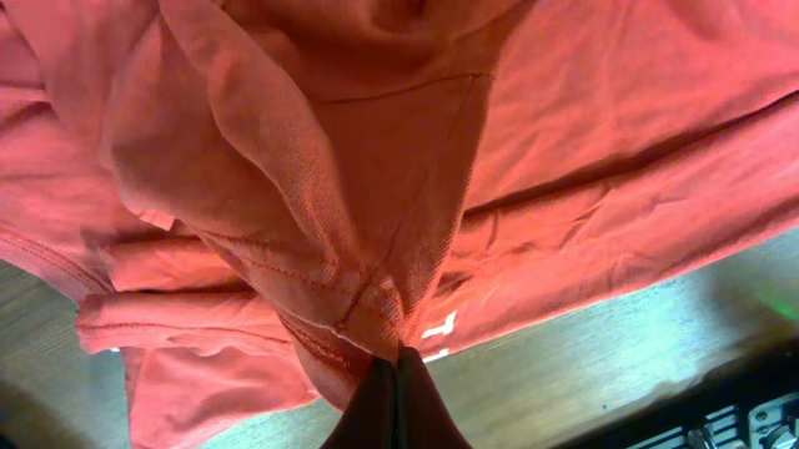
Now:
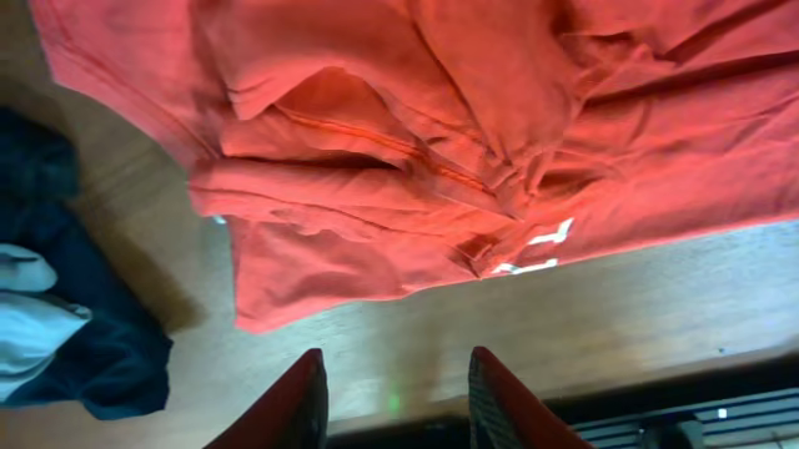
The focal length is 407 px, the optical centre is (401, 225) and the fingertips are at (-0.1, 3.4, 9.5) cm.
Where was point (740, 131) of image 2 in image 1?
[567, 232]
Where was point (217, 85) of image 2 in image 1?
[110, 222]
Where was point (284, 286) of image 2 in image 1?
[186, 409]
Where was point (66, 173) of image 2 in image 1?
out of view
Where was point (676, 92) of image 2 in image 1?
[514, 207]
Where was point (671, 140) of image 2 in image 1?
[518, 243]
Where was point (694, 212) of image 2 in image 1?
[552, 296]
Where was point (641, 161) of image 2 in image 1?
[500, 261]
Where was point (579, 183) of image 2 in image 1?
[453, 284]
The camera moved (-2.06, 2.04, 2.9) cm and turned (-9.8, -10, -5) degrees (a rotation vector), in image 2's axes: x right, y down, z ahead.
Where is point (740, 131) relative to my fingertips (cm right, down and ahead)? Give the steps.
Match in image 1: (567, 232)
Lens distortion: small
With the camera's turn undone = (567, 232) rotated by (9.8, 10, 5) degrees = (661, 179)
Disparity in x = 661 - 740 = -79 px
Pixels from centre = 661 - 401 = 260 px
Depth = (focal length * move right - pixels from centre * move ahead) / disparity = (407 * (-2.06) - 260 * 2.9) / (-79) = (-838.42 - 754) / (-79) = -1592.42 / (-79) = 20.2 cm
Right of the camera ≈ 17.1 cm
Down from the camera ≈ -4.7 cm
Offset = (right, down, depth) - fingertips = (17.1, -4.7, 20.2) - (-0.1, 3.4, 9.5) = (17.2, -8.1, 10.7) cm
Between the fingers? no
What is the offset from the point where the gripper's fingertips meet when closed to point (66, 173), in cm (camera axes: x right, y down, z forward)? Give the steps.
Match in image 1: out of view, so can't triangulate
Depth ≈ 23.7 cm
Right of the camera ≈ -19.8 cm
Down from the camera ≈ -3.0 cm
Offset = (right, down, depth) - fingertips = (-19.8, -3.0, 23.7) - (-0.1, 3.4, 9.5) = (-19.7, -6.4, 14.2) cm
Between the fingers? no
